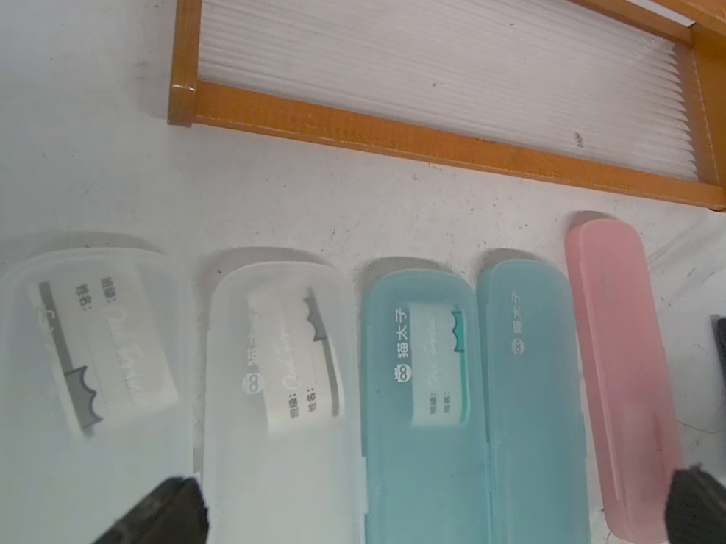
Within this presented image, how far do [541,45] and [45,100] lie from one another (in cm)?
34.7

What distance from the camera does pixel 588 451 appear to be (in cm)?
36.2

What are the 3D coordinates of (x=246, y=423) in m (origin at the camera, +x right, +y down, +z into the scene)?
(-0.056, 0.069, 0.265)

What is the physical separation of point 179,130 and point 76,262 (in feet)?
0.257

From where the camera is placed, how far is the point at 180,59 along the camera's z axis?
0.244m

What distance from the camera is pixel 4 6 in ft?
0.801

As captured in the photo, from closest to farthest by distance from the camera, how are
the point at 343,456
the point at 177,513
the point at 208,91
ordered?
1. the point at 177,513
2. the point at 208,91
3. the point at 343,456

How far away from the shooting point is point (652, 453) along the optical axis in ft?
1.245

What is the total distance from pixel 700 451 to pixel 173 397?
0.415m

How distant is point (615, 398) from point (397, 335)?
193 millimetres

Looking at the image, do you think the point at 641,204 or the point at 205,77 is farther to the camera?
the point at 641,204

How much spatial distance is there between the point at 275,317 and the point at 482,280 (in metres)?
0.141

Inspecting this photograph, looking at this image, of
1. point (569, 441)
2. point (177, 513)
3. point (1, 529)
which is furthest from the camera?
point (569, 441)

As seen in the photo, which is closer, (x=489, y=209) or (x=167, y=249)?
(x=167, y=249)

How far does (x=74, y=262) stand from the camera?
0.801 feet

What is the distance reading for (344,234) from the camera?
30.1 cm

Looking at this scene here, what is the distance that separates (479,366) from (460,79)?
0.191 meters

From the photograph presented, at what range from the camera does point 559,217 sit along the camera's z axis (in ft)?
1.245

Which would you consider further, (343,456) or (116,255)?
(343,456)

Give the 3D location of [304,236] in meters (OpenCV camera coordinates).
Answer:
(-0.032, -0.020, 0.291)

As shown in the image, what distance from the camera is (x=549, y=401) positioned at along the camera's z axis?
332 millimetres

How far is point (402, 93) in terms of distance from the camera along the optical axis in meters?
0.326

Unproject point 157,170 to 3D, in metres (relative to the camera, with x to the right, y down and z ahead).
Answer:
(-0.104, -0.050, 0.263)
